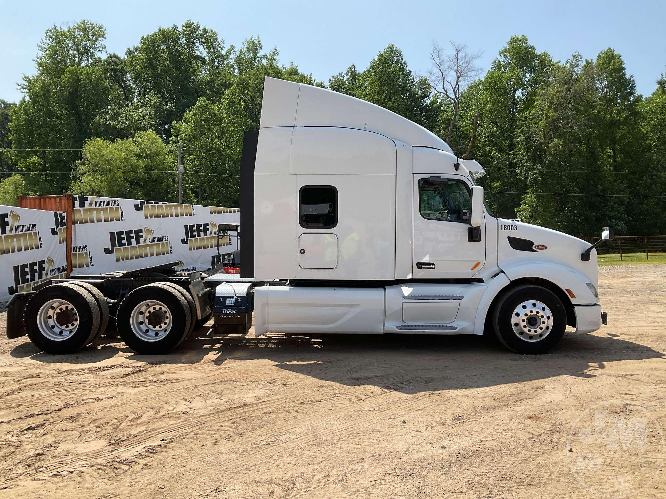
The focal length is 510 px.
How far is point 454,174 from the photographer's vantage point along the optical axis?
7.61 m

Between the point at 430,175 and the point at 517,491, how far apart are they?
483 cm

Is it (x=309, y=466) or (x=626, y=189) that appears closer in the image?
(x=309, y=466)

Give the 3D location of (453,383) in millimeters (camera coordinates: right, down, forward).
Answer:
(1505, 1680, 6324)

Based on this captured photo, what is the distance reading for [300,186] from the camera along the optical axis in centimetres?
752

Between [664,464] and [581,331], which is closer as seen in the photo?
[664,464]

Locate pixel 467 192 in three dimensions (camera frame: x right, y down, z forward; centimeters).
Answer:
(202, -85, 761)

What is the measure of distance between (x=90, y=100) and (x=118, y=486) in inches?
2649

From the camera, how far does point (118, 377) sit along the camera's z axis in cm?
670

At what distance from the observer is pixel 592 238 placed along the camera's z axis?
33.5 m

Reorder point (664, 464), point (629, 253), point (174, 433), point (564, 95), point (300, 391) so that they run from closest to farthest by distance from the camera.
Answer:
1. point (664, 464)
2. point (174, 433)
3. point (300, 391)
4. point (629, 253)
5. point (564, 95)

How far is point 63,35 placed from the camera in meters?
64.8

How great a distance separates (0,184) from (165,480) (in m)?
65.0

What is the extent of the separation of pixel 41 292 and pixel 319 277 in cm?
429

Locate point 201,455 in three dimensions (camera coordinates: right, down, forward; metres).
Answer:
(-1.15, 1.79, 4.40)

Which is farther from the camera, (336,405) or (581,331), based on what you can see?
(581,331)

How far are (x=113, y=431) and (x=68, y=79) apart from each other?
6637cm

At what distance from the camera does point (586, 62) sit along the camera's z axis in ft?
153

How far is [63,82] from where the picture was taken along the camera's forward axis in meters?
60.4

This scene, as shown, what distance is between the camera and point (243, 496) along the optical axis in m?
3.70

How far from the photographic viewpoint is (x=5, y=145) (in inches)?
3130

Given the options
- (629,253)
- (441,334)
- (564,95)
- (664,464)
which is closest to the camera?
(664,464)

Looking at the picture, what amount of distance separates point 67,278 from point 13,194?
2159 inches
